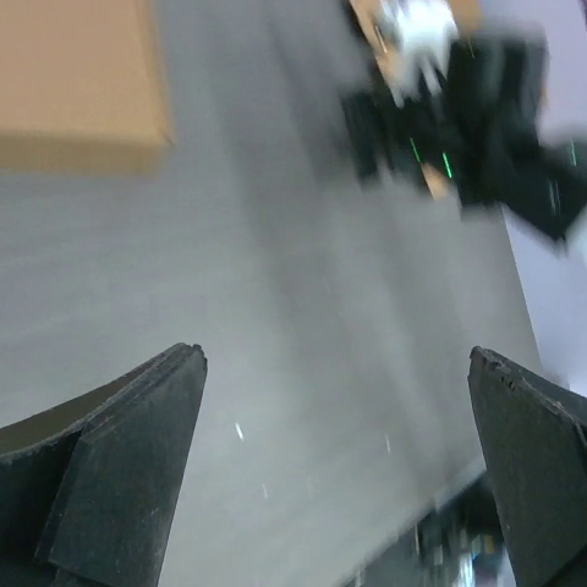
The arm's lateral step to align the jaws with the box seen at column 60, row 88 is 18.5 cm to the left.
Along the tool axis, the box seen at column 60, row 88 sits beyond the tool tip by 22.9 cm.
